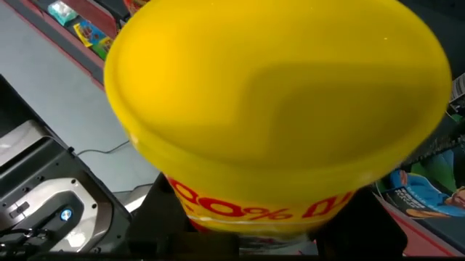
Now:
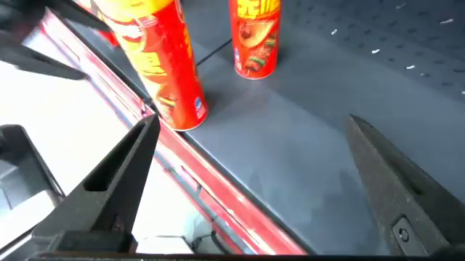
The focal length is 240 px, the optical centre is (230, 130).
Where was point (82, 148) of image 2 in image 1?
[61, 113]
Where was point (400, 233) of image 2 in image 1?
on the gripper
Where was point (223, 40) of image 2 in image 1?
out of view
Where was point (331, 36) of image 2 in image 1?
out of view
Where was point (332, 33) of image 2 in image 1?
out of view
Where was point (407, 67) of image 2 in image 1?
out of view
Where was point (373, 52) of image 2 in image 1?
out of view
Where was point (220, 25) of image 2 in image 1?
out of view
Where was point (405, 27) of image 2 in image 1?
out of view
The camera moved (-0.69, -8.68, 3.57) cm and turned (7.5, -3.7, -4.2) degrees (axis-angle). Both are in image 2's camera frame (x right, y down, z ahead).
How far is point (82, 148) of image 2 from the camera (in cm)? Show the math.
Match in image 1: (61, 113)
Lens distortion: small
Without the rotation = (61, 113) rotated by (-7.5, 3.7, 4.2) degrees = (84, 133)
Parallax in y = 133 - 148 = -15 px
Pixels from centre = 133 - 130 = 3 px
Depth = (focal length * move down - pixels from centre * move ahead) / parallax = (240 * (-8.68) - 3 * 3.57) / (-15) = (-2083.2 - 10.71) / (-15) = -2093.91 / (-15) = 139.6 cm
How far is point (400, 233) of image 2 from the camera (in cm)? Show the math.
Match in image 1: it moves with the camera, so can't triangulate
Depth by eye ≈ 8.0 cm
